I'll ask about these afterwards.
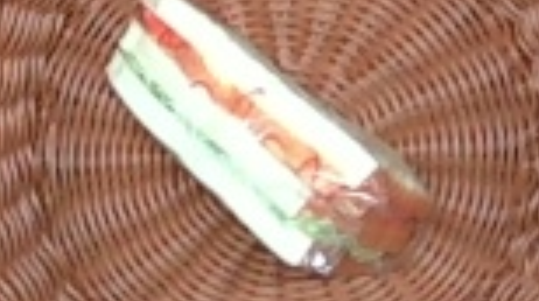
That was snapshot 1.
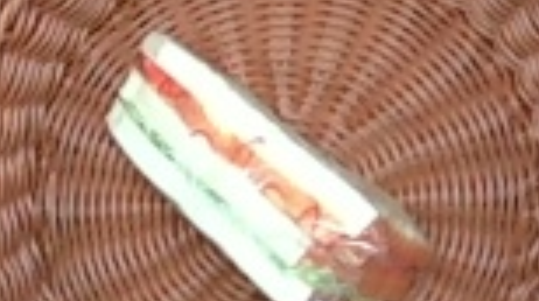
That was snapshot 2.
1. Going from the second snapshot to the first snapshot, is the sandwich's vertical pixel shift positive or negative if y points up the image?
Positive
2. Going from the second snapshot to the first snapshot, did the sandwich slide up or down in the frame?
Up
